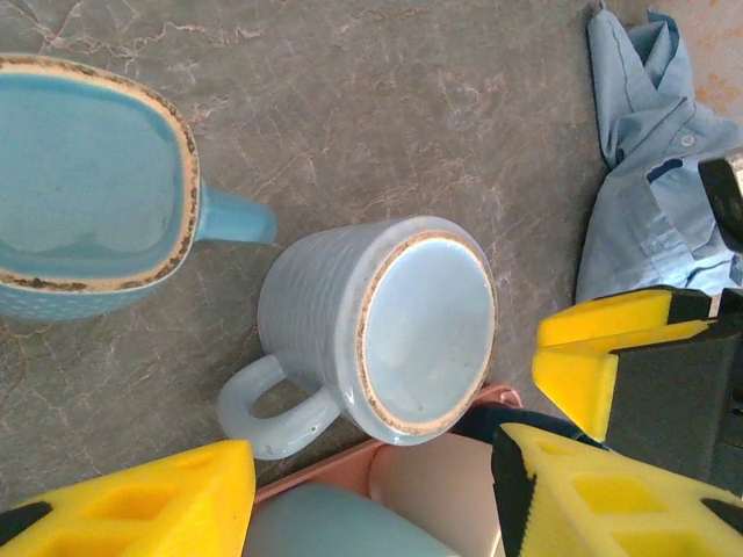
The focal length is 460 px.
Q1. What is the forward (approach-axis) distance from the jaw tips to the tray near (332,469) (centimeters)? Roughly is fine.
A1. About 13 centimeters.

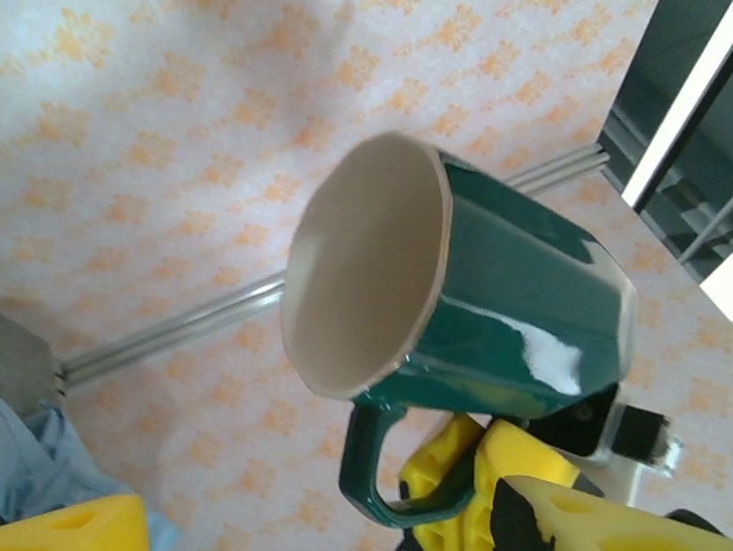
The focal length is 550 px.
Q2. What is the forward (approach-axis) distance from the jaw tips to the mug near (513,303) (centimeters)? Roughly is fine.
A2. About 7 centimeters.

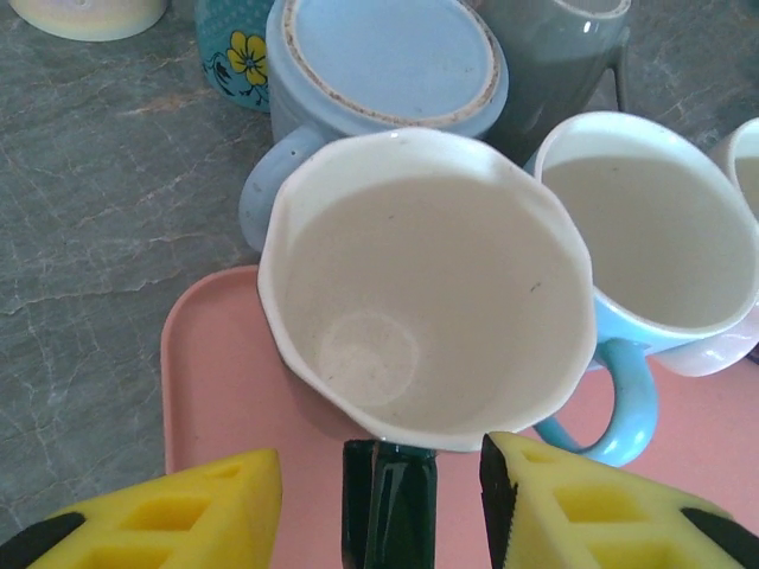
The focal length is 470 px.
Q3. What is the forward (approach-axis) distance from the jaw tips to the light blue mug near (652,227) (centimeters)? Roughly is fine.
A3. About 11 centimeters.

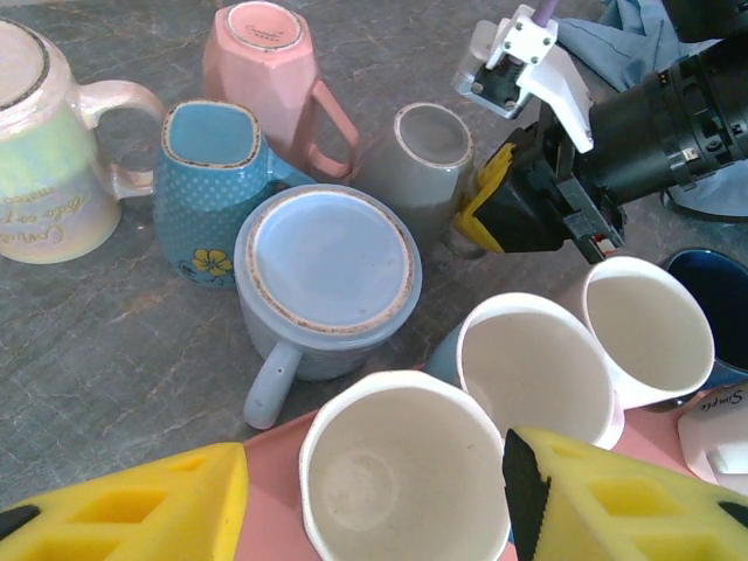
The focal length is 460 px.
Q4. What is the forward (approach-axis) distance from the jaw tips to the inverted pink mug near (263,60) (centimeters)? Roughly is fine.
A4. About 23 centimeters.

